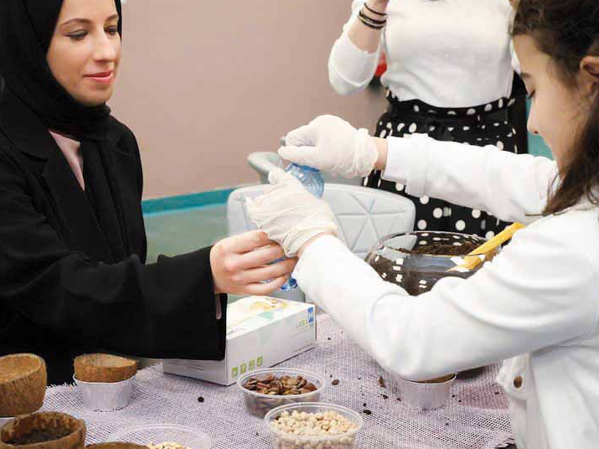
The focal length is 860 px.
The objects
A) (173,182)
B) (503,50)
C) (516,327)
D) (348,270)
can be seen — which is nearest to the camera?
(516,327)

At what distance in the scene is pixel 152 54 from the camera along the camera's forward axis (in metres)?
5.65

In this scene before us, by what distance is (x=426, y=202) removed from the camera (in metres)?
2.46

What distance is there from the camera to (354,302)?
3.41 feet

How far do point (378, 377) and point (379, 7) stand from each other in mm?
1279

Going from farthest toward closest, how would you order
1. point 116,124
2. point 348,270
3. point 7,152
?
point 116,124
point 7,152
point 348,270

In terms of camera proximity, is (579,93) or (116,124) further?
(116,124)

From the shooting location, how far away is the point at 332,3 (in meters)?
6.87

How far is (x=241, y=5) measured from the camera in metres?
6.18

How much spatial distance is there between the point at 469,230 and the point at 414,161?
3.07 feet

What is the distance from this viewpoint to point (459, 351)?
3.14 feet

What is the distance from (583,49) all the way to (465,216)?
1455mm

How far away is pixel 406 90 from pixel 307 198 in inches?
53.7

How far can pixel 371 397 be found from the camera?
128cm

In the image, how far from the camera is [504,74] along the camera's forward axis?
242cm

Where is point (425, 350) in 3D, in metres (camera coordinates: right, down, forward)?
(0.14, 0.14, 0.97)

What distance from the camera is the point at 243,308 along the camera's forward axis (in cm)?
145

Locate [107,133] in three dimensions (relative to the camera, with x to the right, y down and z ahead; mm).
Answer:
(-412, -195, 1881)

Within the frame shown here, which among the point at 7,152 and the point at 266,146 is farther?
the point at 266,146

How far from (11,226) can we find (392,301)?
2.57 feet

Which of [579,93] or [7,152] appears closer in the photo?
[579,93]

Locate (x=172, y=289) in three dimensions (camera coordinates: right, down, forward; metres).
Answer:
(-0.20, 0.10, 1.33)

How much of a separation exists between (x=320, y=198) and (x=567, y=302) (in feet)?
1.61
